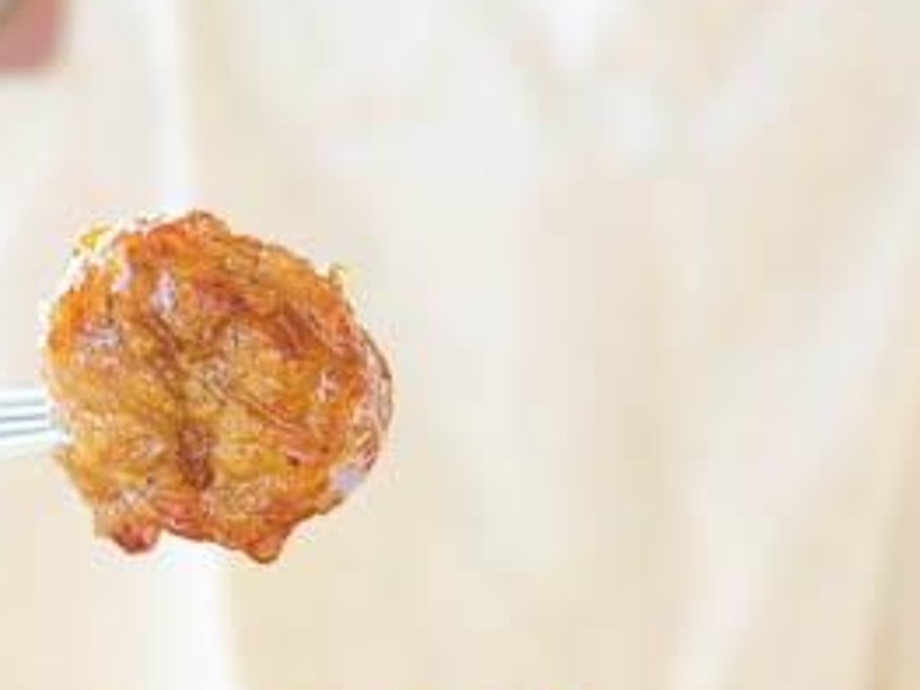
### Planning a pinch grasp on the glazed meatball seen at (208,387): how wide is it?
about 48 mm

### What is the depth value of the glazed meatball seen at (208,387)?
about 509 mm

